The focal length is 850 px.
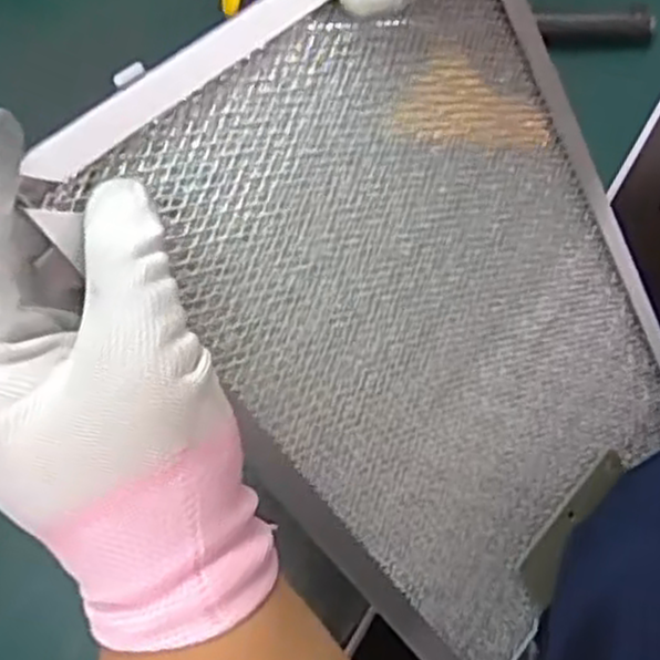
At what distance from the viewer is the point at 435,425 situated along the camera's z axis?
0.374 metres

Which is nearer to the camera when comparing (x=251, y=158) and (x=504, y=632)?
(x=251, y=158)

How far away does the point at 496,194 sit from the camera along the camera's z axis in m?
0.362

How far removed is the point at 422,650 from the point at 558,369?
146mm

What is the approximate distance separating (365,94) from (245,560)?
6.60 inches

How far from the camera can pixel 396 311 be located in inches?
13.66

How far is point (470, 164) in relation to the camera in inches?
13.70

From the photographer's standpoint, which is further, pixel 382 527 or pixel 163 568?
pixel 382 527

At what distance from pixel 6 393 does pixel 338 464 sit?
0.469ft

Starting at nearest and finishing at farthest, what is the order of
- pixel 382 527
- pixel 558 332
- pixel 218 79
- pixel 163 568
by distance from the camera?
pixel 163 568 → pixel 218 79 → pixel 382 527 → pixel 558 332

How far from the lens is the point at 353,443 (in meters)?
0.348

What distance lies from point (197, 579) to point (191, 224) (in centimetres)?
11.0

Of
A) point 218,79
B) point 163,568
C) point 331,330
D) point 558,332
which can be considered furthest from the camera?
point 558,332

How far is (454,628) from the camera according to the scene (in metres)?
0.410

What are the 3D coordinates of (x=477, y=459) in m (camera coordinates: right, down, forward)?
(0.070, 0.060, 0.395)

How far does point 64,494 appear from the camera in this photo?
0.240 m

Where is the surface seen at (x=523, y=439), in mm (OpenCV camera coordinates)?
(96, 53, 413)

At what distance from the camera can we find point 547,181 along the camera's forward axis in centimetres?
37.7

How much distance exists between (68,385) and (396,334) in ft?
0.480

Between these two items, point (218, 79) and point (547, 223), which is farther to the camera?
point (547, 223)

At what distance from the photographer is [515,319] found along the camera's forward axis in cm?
39.0

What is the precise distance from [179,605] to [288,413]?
3.65 inches

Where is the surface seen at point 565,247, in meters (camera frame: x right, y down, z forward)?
(0.114, -0.040, 0.397)
